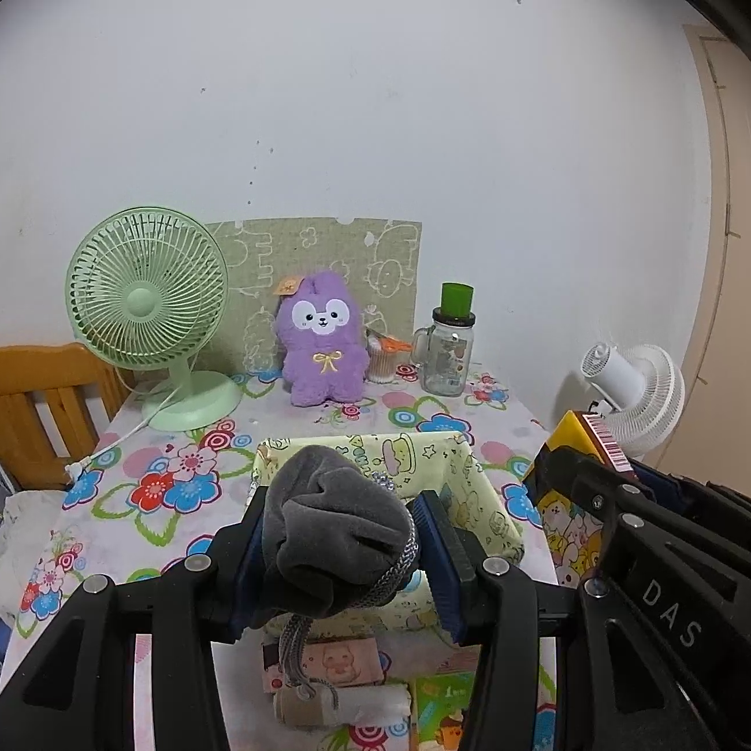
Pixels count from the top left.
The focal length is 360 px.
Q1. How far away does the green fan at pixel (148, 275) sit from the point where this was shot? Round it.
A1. It's roughly 0.35 m from the lens.

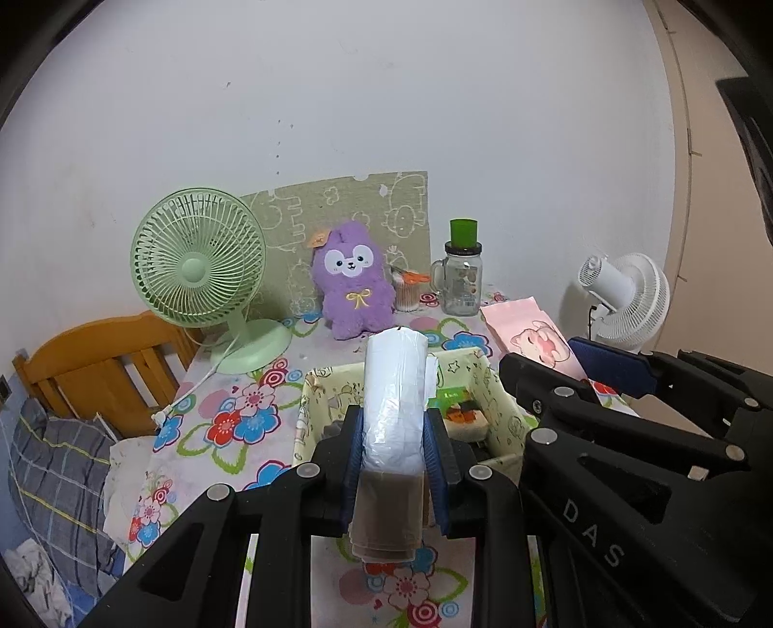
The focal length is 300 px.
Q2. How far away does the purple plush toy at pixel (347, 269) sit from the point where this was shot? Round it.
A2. It's roughly 0.52 m from the lens.

